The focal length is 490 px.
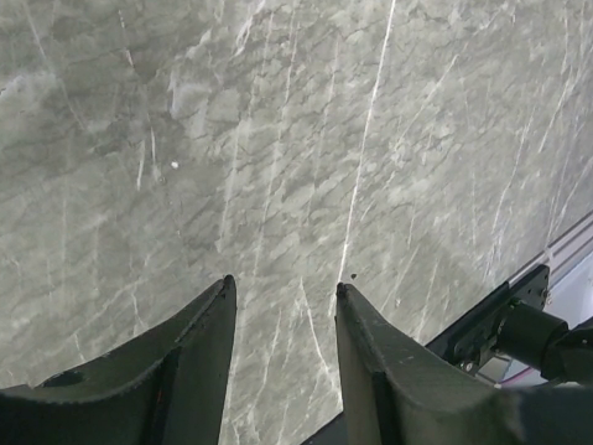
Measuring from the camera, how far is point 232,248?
11.52 inches

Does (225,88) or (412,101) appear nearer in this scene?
(225,88)

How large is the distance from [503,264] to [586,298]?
0.323 m

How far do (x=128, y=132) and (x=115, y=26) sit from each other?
47 millimetres

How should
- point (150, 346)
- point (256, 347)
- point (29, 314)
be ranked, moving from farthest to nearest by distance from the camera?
point (256, 347) → point (29, 314) → point (150, 346)

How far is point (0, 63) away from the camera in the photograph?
0.641 feet

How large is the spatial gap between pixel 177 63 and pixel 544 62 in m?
0.383

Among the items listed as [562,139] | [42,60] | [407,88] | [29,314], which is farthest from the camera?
[562,139]

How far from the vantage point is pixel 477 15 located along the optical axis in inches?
14.99

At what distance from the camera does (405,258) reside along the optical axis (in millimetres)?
409

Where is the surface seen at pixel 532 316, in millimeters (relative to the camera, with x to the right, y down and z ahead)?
(258, 103, 520)

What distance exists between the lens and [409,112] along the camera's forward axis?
1.183 feet

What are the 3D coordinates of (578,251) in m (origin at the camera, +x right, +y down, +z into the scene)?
(0.398, 0.040, 0.670)

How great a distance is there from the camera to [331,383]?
0.392 metres

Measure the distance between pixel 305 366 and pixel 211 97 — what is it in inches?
8.34

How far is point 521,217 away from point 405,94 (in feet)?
0.854

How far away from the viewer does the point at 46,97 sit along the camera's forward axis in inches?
8.22

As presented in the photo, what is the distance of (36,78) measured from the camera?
20.4 centimetres

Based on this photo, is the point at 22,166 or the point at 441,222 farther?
the point at 441,222

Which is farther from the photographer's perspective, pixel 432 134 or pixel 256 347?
pixel 432 134

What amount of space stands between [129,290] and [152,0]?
0.472ft

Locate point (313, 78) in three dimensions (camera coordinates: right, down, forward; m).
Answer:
(0.011, -0.087, 0.296)

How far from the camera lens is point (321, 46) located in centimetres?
29.3
